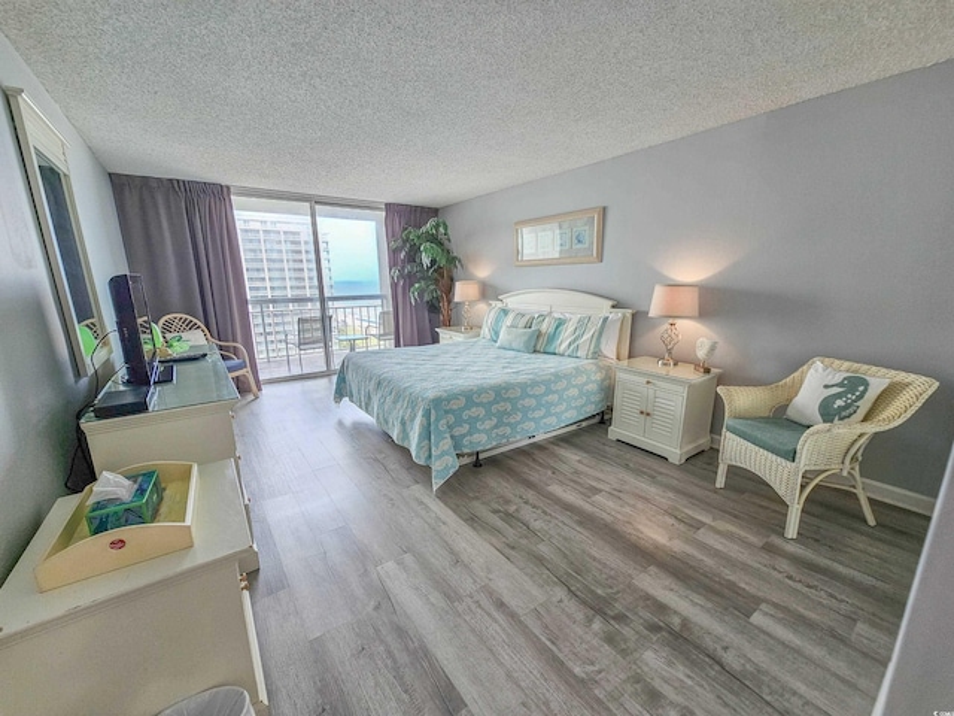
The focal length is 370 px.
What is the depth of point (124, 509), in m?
0.991
